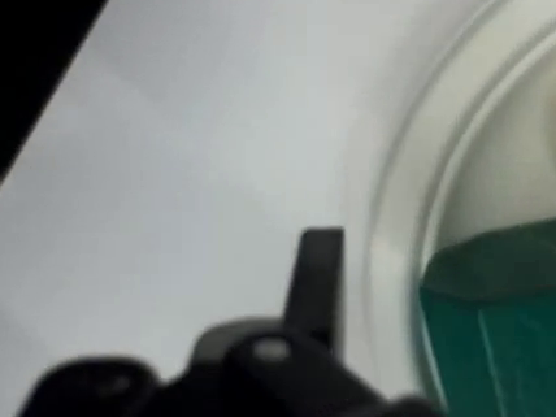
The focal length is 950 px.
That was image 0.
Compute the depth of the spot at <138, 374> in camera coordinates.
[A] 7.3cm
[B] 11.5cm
[B] 11.5cm
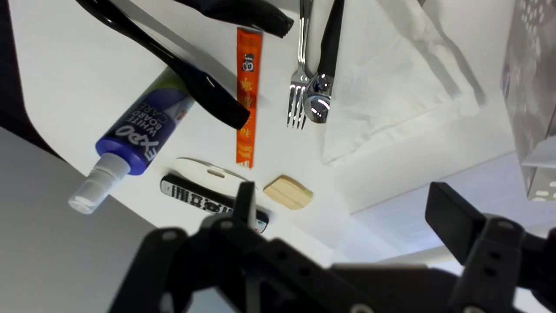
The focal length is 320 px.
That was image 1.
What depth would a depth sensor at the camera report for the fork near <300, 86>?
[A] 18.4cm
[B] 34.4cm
[B] 34.4cm
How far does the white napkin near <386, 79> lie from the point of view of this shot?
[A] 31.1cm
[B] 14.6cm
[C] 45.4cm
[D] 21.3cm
[A] 31.1cm
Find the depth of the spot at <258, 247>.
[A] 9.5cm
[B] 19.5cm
[A] 9.5cm
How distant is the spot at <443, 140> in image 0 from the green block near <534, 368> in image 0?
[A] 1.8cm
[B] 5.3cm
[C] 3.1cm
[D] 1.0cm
[B] 5.3cm
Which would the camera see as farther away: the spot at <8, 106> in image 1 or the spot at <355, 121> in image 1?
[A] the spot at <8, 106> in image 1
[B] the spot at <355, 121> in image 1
[A] the spot at <8, 106> in image 1
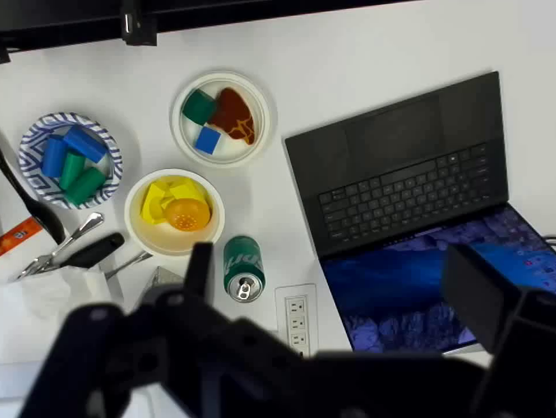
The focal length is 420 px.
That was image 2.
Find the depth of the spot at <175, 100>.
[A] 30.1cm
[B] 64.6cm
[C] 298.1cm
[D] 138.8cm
[B] 64.6cm
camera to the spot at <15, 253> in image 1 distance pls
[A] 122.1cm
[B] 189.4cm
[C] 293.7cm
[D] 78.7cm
[A] 122.1cm
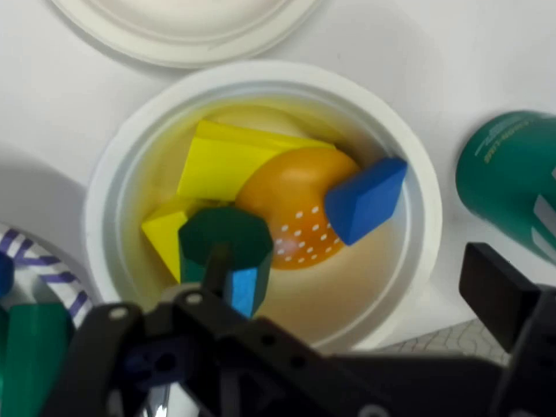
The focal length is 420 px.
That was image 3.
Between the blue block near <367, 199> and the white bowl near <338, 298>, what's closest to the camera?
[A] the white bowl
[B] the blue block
[B] the blue block
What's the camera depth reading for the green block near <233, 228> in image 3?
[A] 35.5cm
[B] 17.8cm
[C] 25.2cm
[B] 17.8cm
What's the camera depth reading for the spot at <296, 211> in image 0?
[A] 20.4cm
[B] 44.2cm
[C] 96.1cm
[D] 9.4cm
[A] 20.4cm
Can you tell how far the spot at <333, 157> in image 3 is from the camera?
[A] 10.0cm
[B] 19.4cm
[B] 19.4cm
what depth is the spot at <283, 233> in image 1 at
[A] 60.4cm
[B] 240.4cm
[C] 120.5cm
[A] 60.4cm
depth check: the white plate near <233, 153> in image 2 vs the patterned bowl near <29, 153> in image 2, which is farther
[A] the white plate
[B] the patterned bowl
[A] the white plate
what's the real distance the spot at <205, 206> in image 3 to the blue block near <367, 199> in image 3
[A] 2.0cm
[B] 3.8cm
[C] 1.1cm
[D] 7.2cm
[D] 7.2cm
